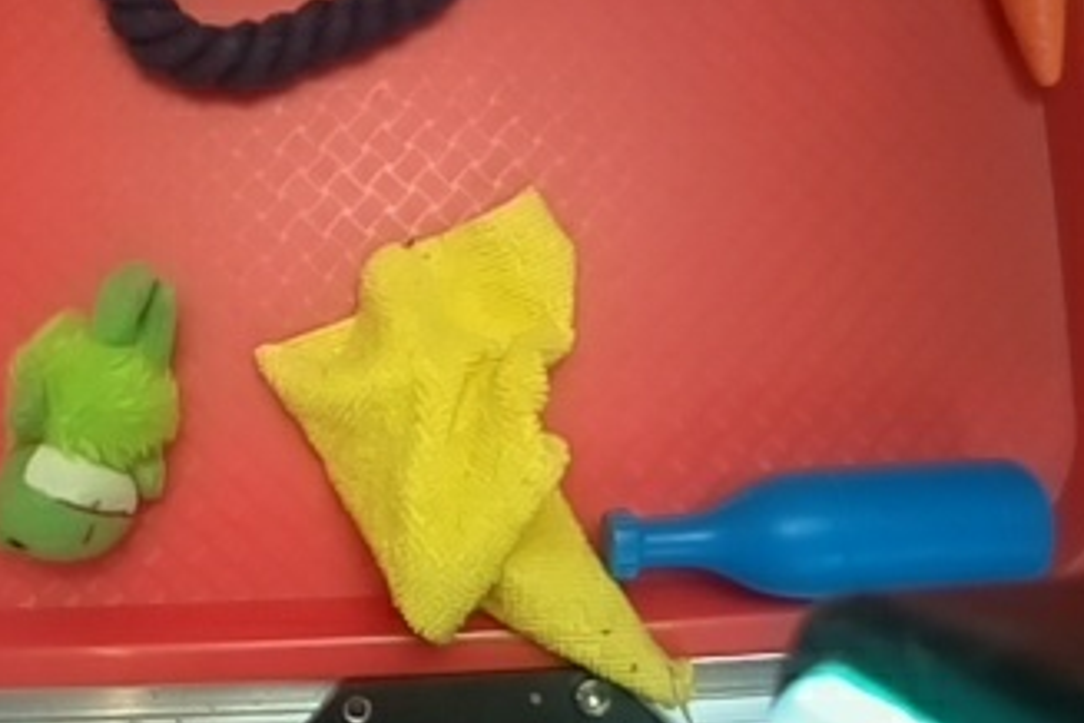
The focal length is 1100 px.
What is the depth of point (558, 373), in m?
0.295
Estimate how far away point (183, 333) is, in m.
0.296
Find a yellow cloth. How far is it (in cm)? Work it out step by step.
Pixel: (462, 406)
Opposite edges: (392, 248), (553, 655)
Size in the image = sqrt((553 - 392)^2 + (655 - 248)^2) = 438 px
Physical size: about 10.8 cm
Distance = focal length * physical size / size in the image = 1100 * 10.8 / 438 = 27.1 cm
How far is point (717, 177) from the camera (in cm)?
30.2
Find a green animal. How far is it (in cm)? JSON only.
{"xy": [84, 426], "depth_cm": 26.4}
